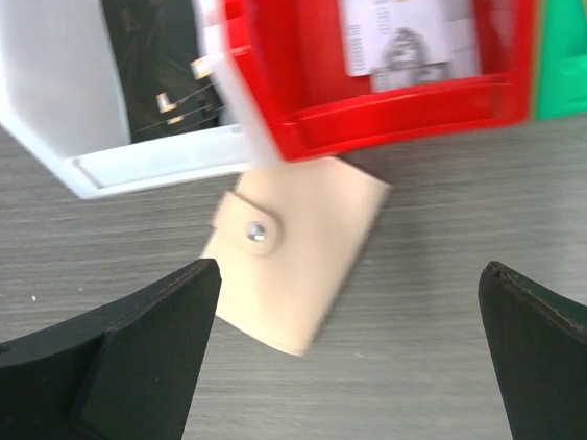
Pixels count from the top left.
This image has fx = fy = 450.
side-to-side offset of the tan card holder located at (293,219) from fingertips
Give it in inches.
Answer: 1.1 inches left to line up with the tan card holder located at (293,219).
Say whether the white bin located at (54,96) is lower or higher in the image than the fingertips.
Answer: In the image, the white bin located at (54,96) appears higher than the fingertips.
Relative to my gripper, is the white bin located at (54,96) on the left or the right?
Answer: Left, judging by the image.
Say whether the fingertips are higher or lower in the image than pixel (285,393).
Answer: In the image, the fingertips appear higher than pixel (285,393).
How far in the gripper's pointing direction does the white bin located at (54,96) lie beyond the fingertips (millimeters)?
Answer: 114 millimeters from the fingertips.
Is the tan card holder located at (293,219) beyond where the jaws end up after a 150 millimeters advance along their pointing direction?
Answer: No.
